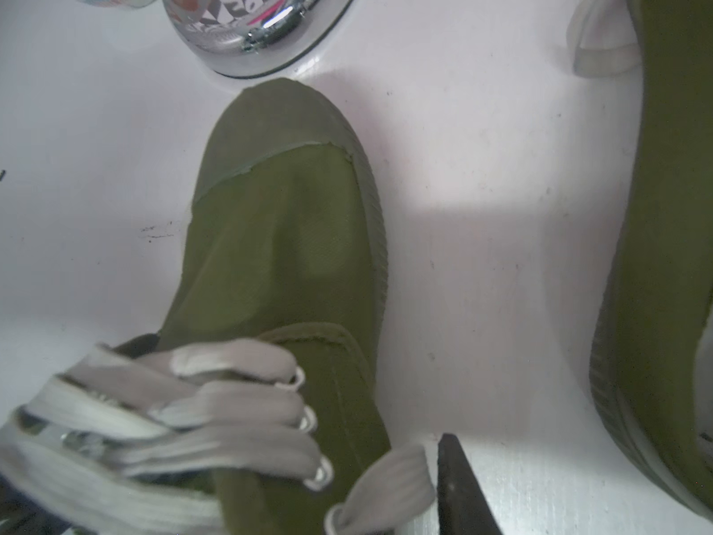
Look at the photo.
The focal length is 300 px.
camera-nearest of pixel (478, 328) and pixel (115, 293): pixel (478, 328)
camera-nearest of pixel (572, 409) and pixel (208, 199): pixel (572, 409)
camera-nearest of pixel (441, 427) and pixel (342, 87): pixel (441, 427)
